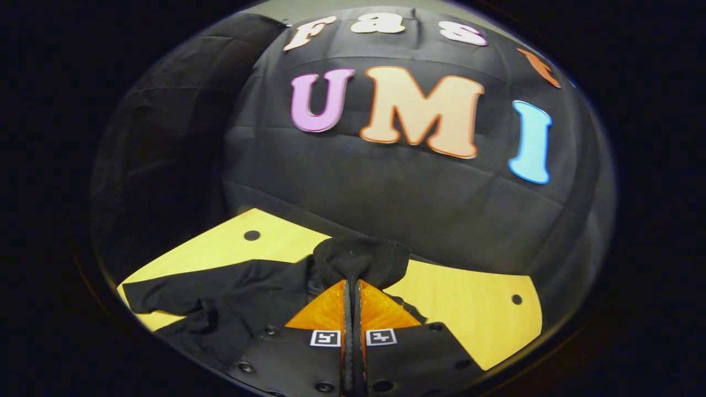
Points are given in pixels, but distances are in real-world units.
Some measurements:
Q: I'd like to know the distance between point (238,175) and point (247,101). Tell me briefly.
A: Looks like 44.2cm.
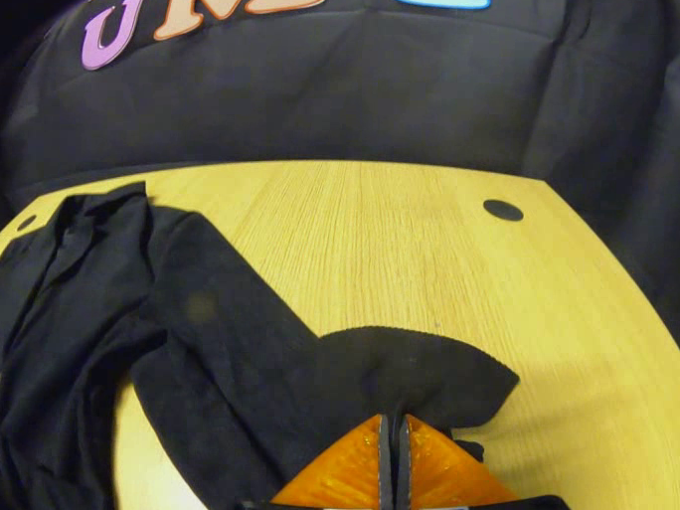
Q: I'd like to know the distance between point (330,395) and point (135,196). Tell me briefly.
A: Looks like 34.7cm.
